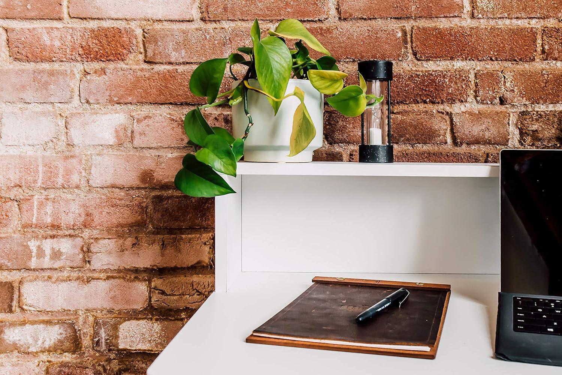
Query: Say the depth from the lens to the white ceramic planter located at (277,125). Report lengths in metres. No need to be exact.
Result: 0.96 m
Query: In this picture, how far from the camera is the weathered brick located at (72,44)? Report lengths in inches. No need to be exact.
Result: 45 in
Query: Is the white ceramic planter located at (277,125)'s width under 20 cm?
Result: yep
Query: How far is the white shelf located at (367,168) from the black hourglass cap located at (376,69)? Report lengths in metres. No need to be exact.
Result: 0.16 m
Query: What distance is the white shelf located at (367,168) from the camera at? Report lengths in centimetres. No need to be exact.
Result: 95 cm
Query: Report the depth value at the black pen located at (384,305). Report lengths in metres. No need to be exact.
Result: 0.89 m
